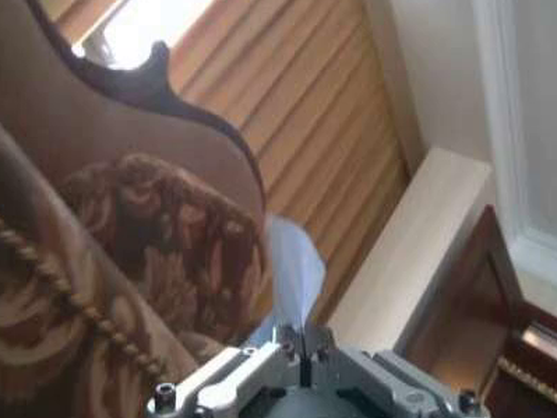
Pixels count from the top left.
**Quick sanity check: the spot at column 426, row 77 more than 5 metres out from the camera? (yes/no)**
no

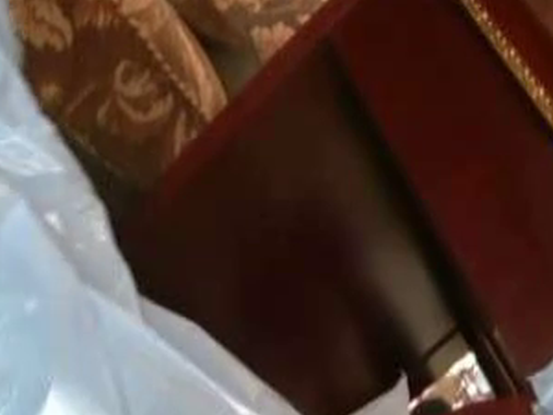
**Quick sanity check: the spot at column 316, row 130 more than 1.7 metres out from the camera? (yes/no)**
no

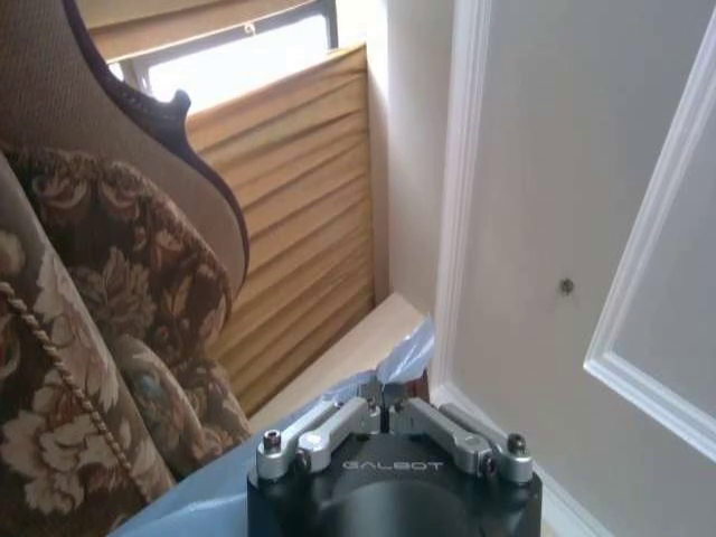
**Quick sanity check: the spot at column 1, row 411 more than 0.9 metres out from the camera? (yes/no)**
no

